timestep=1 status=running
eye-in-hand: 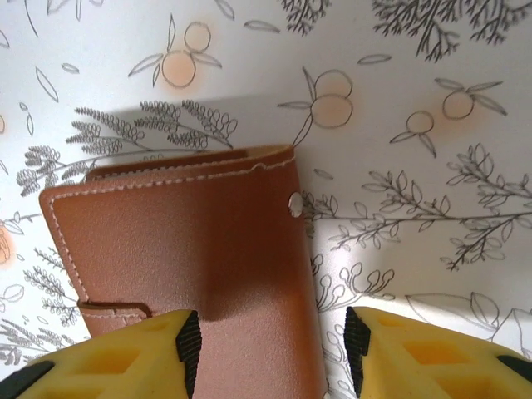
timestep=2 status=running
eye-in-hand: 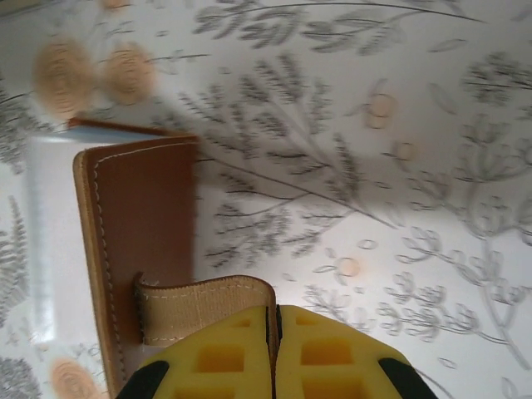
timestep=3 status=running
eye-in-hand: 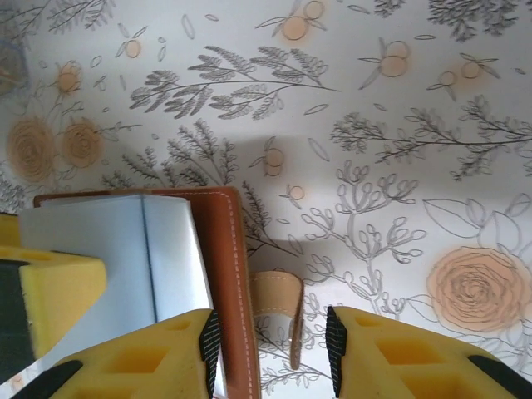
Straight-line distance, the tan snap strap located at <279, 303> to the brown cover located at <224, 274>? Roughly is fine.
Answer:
Around 41 millimetres, point to point.
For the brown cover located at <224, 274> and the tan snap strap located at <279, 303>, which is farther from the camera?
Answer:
It's the tan snap strap.
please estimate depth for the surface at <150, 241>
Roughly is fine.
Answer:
That's 146 millimetres.
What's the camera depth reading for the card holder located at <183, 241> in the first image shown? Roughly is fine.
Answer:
92 millimetres, roughly.
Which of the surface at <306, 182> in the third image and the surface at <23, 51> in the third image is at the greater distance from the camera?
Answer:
The surface at <23, 51> in the third image sits farther back.
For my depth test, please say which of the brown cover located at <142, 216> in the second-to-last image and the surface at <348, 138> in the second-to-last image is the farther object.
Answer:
Looks like the surface at <348, 138> in the second-to-last image.
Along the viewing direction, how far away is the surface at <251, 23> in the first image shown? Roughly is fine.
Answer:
The camera is 87 millimetres from the surface at <251, 23> in the first image shown.
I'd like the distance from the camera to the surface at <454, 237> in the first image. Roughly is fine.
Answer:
The surface at <454, 237> in the first image sits about 88 millimetres away.
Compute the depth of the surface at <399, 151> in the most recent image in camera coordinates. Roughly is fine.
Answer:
The depth is 142 millimetres.
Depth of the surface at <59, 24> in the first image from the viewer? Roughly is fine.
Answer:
About 106 millimetres.
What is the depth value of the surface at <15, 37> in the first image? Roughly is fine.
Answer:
About 113 millimetres.
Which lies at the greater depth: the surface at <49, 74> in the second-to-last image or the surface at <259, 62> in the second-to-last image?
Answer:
The surface at <49, 74> in the second-to-last image lies farther out.
